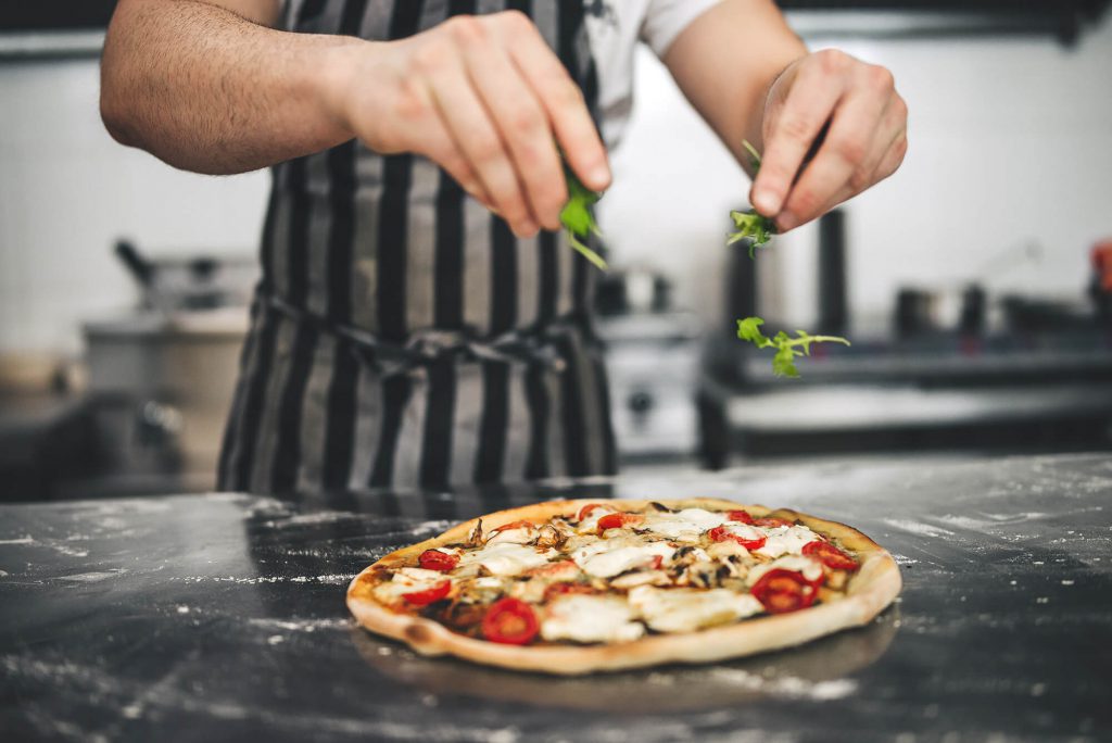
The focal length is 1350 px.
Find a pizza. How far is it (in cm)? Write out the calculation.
Location: (622, 583)
Endpoints: (348, 596), (898, 574)
Apparent size = sqrt((898 - 348)^2 + (596 - 574)^2) = 550 px
True size ≈ 30.1 cm
Distance from the camera = focal length * true size / apparent size = 1350 * 30.1 / 550 = 73.9 cm
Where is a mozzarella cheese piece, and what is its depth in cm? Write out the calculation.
Location: (691, 607)
Endpoints: (630, 604), (762, 607)
Apparent size = sqrt((762 - 630)^2 + (607 - 604)^2) = 132 px
True size ≈ 6.9 cm
Distance from the camera = focal length * true size / apparent size = 1350 * 6.9 / 132 = 70.6 cm
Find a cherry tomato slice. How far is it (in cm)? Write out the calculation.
Location: (783, 591)
Endpoints: (749, 589), (817, 594)
Apparent size = sqrt((817 - 749)^2 + (594 - 589)^2) = 68 px
True size ≈ 3.5 cm
Distance from the camera = focal length * true size / apparent size = 1350 * 3.5 / 68 = 69.5 cm
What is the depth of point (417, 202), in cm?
108.1
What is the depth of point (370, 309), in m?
1.080
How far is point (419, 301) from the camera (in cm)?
108.0
